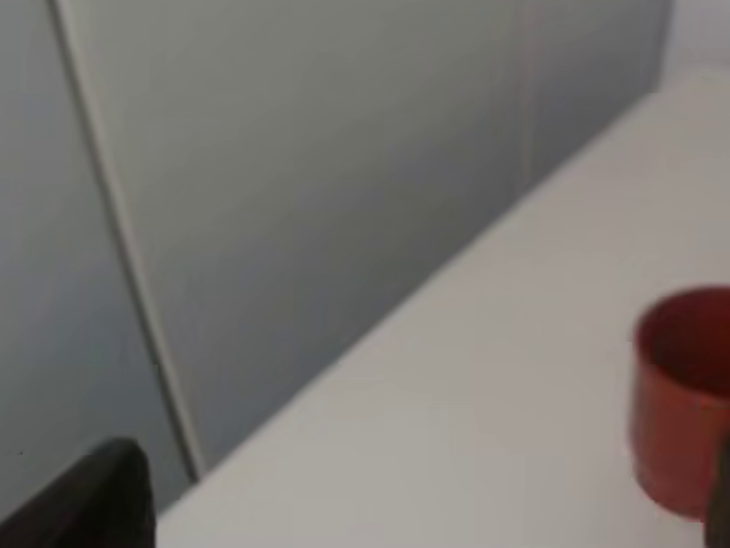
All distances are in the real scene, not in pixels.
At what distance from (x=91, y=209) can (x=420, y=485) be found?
9.13 inches

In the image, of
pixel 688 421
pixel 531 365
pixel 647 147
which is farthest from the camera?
pixel 647 147

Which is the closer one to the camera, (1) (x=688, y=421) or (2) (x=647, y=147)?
(1) (x=688, y=421)

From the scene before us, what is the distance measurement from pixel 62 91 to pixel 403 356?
230 mm

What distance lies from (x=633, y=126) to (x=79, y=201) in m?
0.433

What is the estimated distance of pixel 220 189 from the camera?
540mm

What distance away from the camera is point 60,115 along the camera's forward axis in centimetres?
43.7

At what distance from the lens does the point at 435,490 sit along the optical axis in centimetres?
41.3

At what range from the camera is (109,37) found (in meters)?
0.441

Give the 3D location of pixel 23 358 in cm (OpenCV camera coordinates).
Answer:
(-19.0, 4.6, 48.7)

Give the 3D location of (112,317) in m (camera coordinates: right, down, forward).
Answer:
(-0.151, 0.026, 0.519)

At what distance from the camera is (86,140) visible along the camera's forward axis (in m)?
0.455

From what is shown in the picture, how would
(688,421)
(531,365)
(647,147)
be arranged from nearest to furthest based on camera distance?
(688,421), (531,365), (647,147)

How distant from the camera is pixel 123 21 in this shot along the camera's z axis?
0.443 meters

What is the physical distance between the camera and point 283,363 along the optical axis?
0.642 m

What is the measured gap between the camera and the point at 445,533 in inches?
15.48

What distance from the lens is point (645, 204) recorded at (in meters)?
0.591

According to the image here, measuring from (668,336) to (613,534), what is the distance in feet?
0.296

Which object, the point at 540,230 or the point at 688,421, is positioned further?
the point at 540,230

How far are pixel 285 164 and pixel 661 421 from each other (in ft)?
1.013

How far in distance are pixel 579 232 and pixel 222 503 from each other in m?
0.292

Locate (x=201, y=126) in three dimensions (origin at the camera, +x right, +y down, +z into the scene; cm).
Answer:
(-9.7, -8.8, 51.0)
